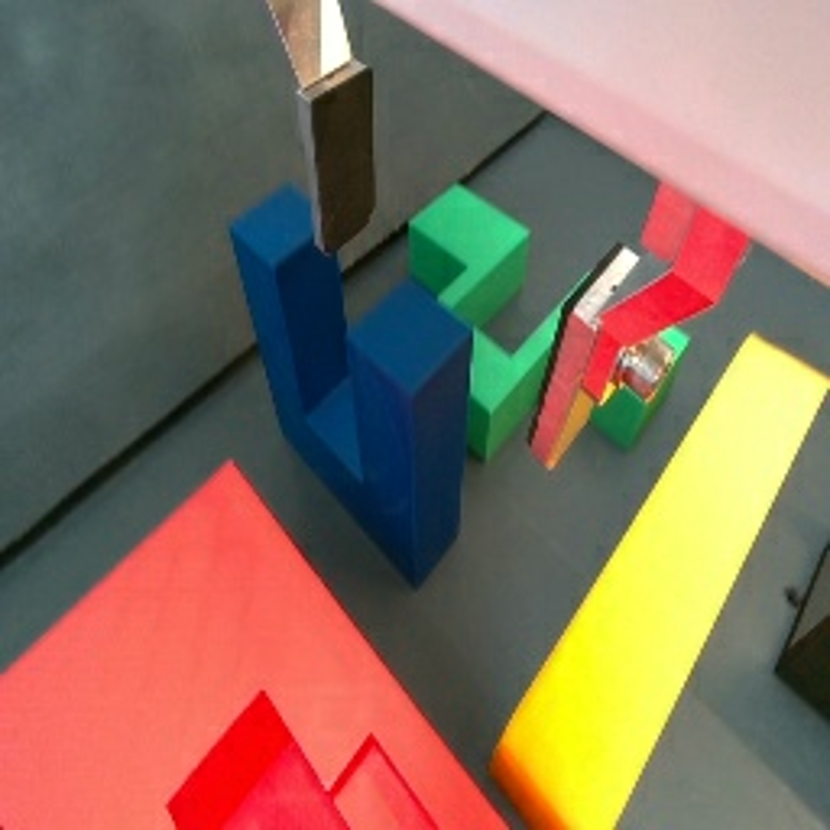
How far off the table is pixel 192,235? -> 51 mm.
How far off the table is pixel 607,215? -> 0 mm.
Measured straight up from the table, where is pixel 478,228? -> 30 mm.
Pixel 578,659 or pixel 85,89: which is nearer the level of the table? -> Pixel 578,659.
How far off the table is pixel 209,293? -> 32 mm.
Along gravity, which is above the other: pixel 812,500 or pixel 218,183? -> Pixel 218,183.
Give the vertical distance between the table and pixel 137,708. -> 54 mm.
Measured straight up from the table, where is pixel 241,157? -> 63 mm.
